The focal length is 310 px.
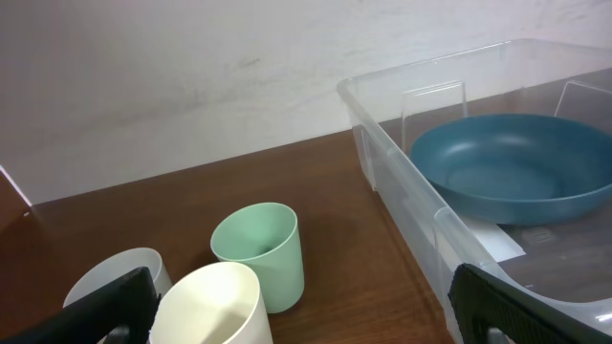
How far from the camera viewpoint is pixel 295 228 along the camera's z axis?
0.889 feet

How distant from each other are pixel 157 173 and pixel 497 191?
0.599 m

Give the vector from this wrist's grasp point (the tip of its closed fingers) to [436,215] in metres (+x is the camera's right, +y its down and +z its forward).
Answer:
(0.075, -0.010, 0.082)

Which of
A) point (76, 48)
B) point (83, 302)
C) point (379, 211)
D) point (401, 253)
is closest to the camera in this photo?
point (83, 302)

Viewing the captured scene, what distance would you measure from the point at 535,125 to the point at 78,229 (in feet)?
2.323

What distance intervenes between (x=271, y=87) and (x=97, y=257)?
391mm

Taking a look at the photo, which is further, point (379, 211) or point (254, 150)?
point (254, 150)

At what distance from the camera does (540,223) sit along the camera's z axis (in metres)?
0.291

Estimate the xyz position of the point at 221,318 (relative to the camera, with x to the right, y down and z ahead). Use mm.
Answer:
(-72, 122, 260)

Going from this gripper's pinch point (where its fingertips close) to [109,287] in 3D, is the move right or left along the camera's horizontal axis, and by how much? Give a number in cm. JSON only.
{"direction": "left", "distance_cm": 4.9}

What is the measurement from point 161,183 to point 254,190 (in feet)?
0.728

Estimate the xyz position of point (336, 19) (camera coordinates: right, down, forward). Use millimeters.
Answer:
(52, -269, 540)

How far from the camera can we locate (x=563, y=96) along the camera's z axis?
374 millimetres

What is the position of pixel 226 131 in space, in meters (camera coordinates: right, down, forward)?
(-0.158, -0.082, 0.610)

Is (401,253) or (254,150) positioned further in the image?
(254,150)

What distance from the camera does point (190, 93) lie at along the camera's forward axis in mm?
569

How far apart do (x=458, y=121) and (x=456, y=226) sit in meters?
0.326

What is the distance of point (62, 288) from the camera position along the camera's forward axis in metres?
0.395

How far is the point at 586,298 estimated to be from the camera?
0.798 ft

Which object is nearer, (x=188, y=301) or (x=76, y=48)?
(x=188, y=301)

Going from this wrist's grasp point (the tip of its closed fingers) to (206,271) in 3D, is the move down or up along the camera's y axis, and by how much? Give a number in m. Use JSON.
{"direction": "down", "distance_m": 0.044}

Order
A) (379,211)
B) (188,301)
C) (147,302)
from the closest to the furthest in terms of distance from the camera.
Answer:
(147,302) → (188,301) → (379,211)

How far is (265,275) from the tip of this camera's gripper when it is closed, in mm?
173

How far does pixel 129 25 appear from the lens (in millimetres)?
509

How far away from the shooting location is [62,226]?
53.7cm

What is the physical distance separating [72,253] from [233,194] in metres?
0.251

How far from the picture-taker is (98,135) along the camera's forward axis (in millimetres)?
587
